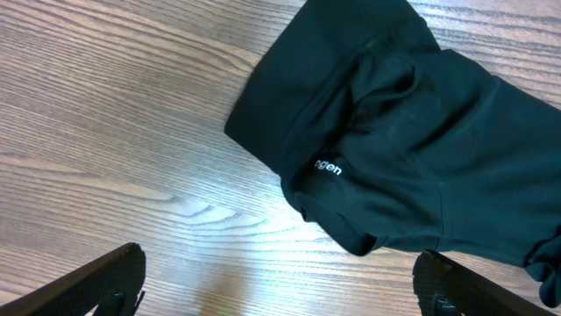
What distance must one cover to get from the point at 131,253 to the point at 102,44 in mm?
234

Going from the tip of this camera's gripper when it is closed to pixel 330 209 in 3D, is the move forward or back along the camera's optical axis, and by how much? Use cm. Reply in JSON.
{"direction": "forward", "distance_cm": 17.9}

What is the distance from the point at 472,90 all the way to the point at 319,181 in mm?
157

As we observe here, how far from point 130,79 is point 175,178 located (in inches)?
4.10

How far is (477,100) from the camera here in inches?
9.81

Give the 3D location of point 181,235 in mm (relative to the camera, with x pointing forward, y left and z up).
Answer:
(322, 114, -87)

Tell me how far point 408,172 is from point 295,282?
0.189m

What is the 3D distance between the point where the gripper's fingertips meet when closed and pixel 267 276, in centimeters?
27.3

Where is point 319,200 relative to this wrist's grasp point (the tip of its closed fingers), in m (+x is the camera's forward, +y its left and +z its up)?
(0.172, -0.036, -0.005)

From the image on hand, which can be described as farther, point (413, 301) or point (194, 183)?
point (413, 301)

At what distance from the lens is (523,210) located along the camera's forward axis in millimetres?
285

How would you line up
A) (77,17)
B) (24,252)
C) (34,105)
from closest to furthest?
1. (77,17)
2. (34,105)
3. (24,252)

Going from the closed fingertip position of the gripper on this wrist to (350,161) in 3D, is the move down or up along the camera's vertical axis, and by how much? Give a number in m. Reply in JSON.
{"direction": "up", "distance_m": 0.031}

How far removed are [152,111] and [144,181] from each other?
76 mm

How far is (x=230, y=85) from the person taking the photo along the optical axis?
261 millimetres

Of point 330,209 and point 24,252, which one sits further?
point 24,252

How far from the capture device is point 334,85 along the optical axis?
256 millimetres

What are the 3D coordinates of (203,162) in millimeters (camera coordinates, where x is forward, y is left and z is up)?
(289, 79, -4)

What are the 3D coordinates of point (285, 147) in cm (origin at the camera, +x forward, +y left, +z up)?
(27.6, -0.4, 1.2)

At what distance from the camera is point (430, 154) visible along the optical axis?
26.6 centimetres

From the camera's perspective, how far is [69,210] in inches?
12.15

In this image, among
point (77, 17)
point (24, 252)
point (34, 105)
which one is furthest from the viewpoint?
point (24, 252)

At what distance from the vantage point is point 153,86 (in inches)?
10.28

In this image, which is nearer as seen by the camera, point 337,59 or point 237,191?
point 337,59

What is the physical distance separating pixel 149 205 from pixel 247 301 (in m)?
0.172

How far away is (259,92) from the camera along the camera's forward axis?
0.858ft

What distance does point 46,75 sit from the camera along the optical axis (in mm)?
257
